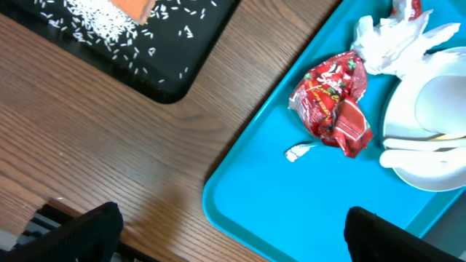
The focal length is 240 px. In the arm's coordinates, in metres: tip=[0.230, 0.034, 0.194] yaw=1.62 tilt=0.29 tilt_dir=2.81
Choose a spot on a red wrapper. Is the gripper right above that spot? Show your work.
Red wrapper: at (332, 86)
Spot straight below the gripper: (214, 128)
Offset right in the picture ≈ 0.137 m
Offset up in the picture ≈ 0.053 m
Picture right, in the arm's axes = (cos(yaw), sin(yaw)) = (cos(1.62), sin(1.62)) = (-0.049, 0.999)
Picture up, in the arm's axes = (-sin(yaw), cos(yaw)) = (-0.999, -0.049)
Move = offset right × picture right + offset up × picture up = 0.137 × (-0.049, 0.999) + 0.053 × (-0.999, -0.049) = (-0.060, 0.134) m
Goal = tip + move = (0.230, 0.034) + (-0.060, 0.134) = (0.170, 0.168) m
Length of the move = √((-0.060)² + 0.134²) = 0.147 m
Lined up (within 0.02 m)? 0.147 ≥ 0.02, so no
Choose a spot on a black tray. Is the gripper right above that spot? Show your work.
Black tray: at (177, 60)
Spot straight below the gripper: (214, 128)
Offset right in the picture ≈ -0.043 m
Offset up in the picture ≈ 0.080 m
Picture right, in the arm's axes = (cos(yaw), sin(yaw)) = (cos(1.62), sin(1.62)) = (-0.049, 0.999)
Picture up, in the arm's axes = (-sin(yaw), cos(yaw)) = (-0.999, -0.049)
Move = offset right × picture right + offset up × picture up = -0.043 × (-0.049, 0.999) + 0.080 × (-0.999, -0.049) = (-0.078, -0.047) m
Goal = tip + move = (0.230, 0.034) + (-0.078, -0.047) = (0.152, -0.013) m
Length of the move = √((-0.078)² + (-0.047)²) = 0.091 m
Lined up (within 0.02 m)? 0.091 ≥ 0.02, so no
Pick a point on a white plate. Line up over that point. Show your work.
White plate: at (432, 177)
Spot straight below the gripper: (214, 128)
Offset right in the picture ≈ 0.300 m
Offset up in the picture ≈ -0.068 m
Picture right, in the arm's axes = (cos(yaw), sin(yaw)) = (cos(1.62), sin(1.62)) = (-0.049, 0.999)
Picture up, in the arm's axes = (-sin(yaw), cos(yaw)) = (-0.999, -0.049)
Move = offset right × picture right + offset up × picture up = 0.300 × (-0.049, 0.999) + (-0.068) × (-0.999, -0.049) = (0.053, 0.303) m
Goal = tip + move = (0.230, 0.034) + (0.053, 0.303) = (0.283, 0.337) m
Length of the move = √(0.053² + 0.303²) = 0.308 m
Lined up already (within 0.02 m)? 0.308 ≥ 0.02, so no
